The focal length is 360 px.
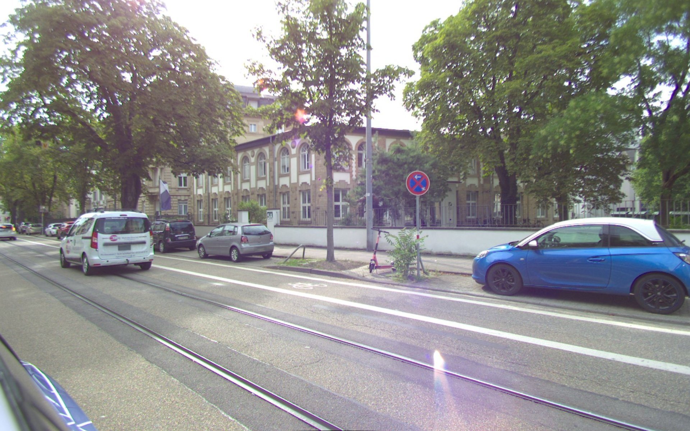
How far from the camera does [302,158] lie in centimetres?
2783

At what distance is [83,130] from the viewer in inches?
873

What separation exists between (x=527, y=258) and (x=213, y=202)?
34097 millimetres

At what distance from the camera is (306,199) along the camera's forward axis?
27.1 metres

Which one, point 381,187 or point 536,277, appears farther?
point 381,187

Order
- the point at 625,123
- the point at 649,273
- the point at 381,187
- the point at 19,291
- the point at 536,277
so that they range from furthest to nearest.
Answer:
the point at 381,187
the point at 625,123
the point at 19,291
the point at 536,277
the point at 649,273

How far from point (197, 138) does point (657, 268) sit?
23509 millimetres

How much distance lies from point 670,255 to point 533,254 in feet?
6.21

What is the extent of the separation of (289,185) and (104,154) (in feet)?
40.9

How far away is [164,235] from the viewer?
1019 cm

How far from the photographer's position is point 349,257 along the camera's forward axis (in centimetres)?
1344

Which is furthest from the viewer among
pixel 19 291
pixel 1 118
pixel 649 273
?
pixel 1 118

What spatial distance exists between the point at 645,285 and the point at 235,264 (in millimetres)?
11355

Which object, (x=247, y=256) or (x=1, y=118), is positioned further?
(x=1, y=118)

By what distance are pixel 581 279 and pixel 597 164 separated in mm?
12261

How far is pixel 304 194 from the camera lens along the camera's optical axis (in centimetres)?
2793

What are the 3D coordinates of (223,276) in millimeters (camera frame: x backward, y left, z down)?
(-9866, 3188, 1665)

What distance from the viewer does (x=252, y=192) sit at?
3151 cm

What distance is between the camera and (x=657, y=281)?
18.3 ft

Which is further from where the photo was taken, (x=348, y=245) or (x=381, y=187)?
(x=381, y=187)

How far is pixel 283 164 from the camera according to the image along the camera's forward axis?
29.1m

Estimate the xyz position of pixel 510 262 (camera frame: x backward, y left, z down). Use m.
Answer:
(-6.91, -3.30, 0.90)

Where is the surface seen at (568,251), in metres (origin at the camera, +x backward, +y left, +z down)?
(-6.34, -4.05, 0.63)
